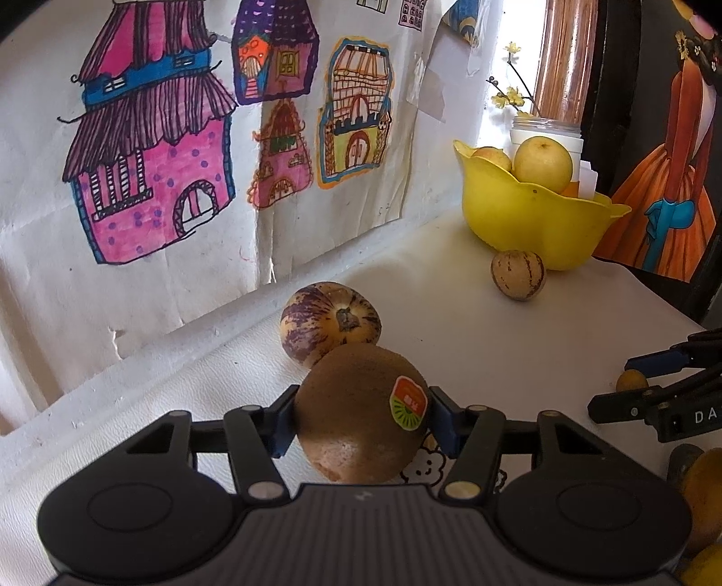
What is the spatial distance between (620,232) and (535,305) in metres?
0.613

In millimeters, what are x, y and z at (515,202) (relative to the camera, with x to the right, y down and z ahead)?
(142, -104, 281)

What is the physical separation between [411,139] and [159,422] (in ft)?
0.985

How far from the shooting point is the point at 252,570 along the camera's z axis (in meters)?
0.038

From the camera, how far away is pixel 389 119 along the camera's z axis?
22.7 cm

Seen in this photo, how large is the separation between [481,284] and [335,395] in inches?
8.51

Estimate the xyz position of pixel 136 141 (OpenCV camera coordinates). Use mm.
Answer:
(-89, -67, 96)

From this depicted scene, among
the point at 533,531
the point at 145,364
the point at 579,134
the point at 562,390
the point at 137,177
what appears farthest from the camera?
the point at 579,134

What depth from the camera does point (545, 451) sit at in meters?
0.069

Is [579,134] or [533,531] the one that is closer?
[533,531]

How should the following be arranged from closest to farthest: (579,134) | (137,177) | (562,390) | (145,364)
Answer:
(137,177), (145,364), (562,390), (579,134)

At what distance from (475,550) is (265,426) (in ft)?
0.249

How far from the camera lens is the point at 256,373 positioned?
17.7cm

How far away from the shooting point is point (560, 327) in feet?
0.833

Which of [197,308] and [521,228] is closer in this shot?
[197,308]

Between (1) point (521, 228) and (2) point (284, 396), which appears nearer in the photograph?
(2) point (284, 396)

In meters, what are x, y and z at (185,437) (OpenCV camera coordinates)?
(-0.048, 0.033, 0.076)

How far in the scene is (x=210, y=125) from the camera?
119mm

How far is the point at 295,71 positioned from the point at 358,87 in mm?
59

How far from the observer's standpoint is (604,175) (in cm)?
53.7

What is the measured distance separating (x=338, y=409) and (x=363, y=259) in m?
0.195

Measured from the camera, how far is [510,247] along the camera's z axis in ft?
1.045

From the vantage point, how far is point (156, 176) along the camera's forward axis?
11.1cm
